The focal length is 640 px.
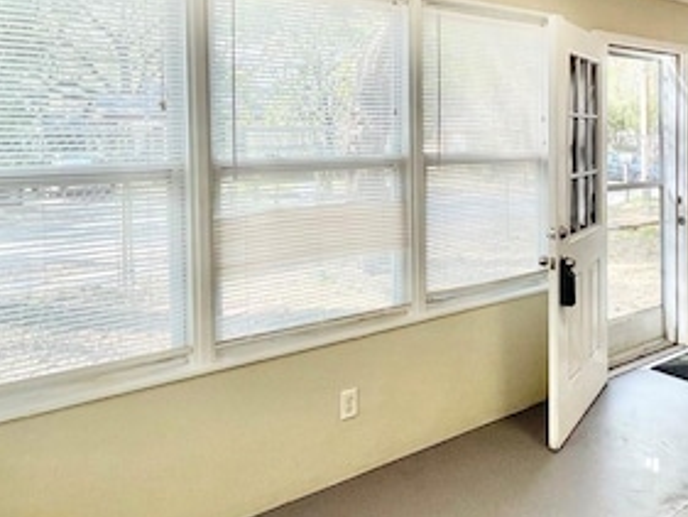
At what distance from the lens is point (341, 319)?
2803mm

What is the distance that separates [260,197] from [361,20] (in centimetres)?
82

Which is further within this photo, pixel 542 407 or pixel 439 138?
pixel 542 407

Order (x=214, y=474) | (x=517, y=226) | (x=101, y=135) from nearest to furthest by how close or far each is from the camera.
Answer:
(x=101, y=135) < (x=214, y=474) < (x=517, y=226)

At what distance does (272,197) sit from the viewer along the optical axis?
101 inches

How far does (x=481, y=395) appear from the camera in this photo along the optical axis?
3.24 metres

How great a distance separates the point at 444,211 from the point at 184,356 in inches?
47.1

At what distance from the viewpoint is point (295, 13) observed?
8.11ft

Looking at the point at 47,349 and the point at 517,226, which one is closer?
the point at 47,349

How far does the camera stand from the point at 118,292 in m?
2.39

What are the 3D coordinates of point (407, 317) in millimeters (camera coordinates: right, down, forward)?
(306, 245, 2941)

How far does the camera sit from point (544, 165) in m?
3.19

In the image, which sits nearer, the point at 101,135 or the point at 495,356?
the point at 101,135

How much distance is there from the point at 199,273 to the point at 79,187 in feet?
1.58

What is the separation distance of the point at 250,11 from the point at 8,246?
1.06 m

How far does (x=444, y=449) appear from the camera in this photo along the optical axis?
3.09 meters

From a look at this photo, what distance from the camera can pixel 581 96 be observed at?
9.75 ft

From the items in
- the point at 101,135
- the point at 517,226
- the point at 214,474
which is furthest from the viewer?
the point at 517,226

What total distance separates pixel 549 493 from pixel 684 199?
89.5 inches

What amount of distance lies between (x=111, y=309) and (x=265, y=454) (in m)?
0.82

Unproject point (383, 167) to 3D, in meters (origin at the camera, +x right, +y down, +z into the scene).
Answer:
(0.18, -0.39, 2.76)

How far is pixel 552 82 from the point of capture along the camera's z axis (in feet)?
8.81

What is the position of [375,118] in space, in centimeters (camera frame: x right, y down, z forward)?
(14, -60, 271)
